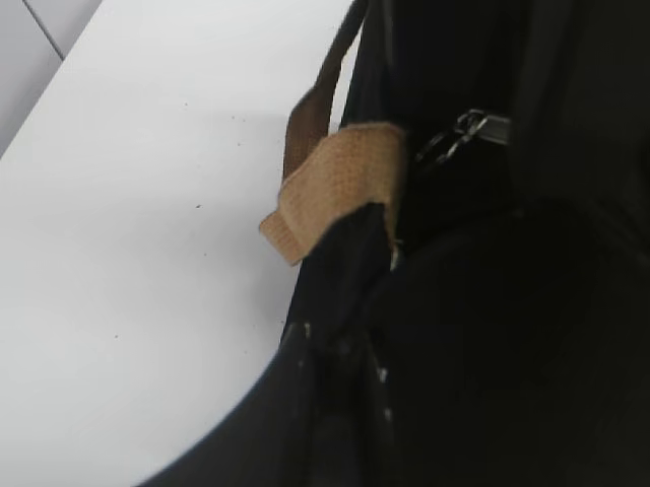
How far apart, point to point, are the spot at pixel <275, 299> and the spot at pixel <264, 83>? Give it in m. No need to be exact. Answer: ~0.13 m
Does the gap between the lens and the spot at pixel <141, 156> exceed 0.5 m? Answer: no
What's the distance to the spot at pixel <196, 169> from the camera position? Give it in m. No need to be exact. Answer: ~0.26 m
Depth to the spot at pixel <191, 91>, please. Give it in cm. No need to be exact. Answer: ~29 cm
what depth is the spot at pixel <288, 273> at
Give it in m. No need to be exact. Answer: ~0.23 m
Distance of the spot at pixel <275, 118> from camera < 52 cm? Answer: yes
